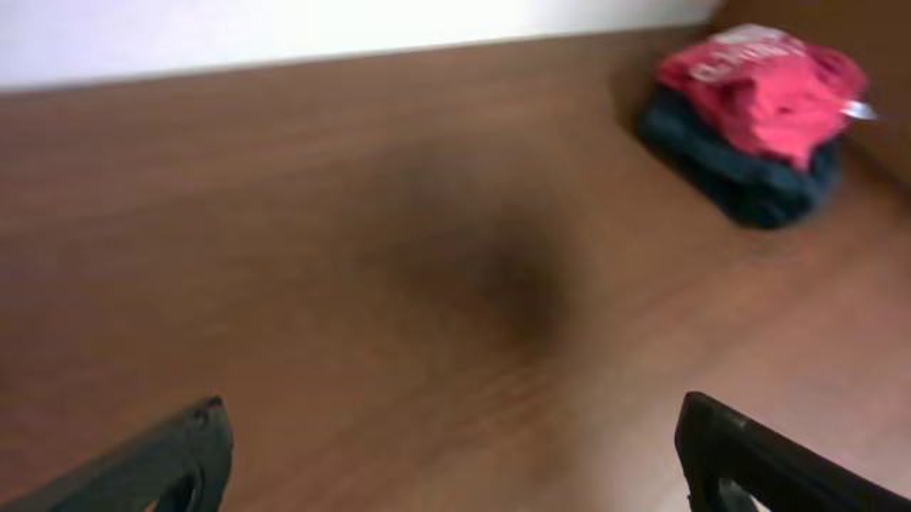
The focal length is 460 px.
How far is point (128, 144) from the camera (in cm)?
37.9
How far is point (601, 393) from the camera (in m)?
0.37
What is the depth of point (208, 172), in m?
0.39
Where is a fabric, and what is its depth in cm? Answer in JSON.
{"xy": [770, 86], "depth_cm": 51.8}
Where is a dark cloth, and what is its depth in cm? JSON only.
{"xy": [766, 194], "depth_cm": 52.9}
